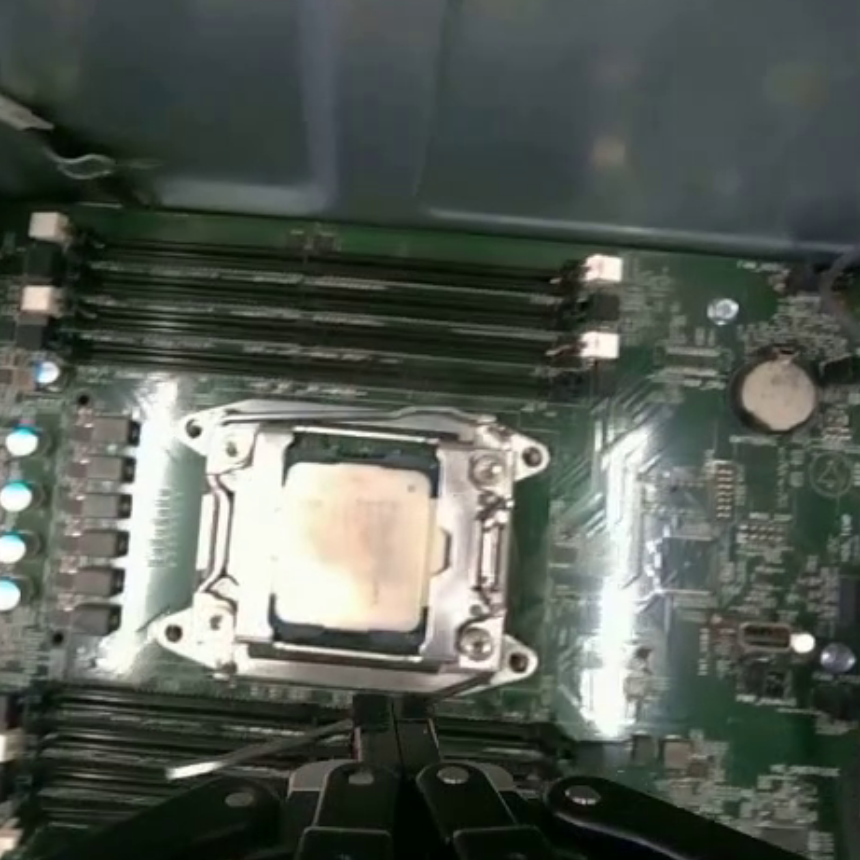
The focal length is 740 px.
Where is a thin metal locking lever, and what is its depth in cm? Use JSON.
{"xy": [256, 752], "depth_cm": 19.4}
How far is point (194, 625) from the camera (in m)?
0.20
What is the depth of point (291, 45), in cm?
13.7
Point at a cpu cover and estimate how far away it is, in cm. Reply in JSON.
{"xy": [484, 545], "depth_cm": 19.8}
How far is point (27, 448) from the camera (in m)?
0.20
